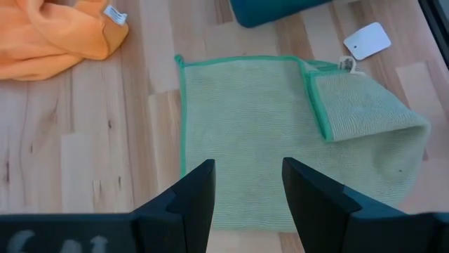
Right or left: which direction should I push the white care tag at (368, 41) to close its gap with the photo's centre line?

Left

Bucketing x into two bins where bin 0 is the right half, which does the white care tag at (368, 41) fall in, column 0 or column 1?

Column 0

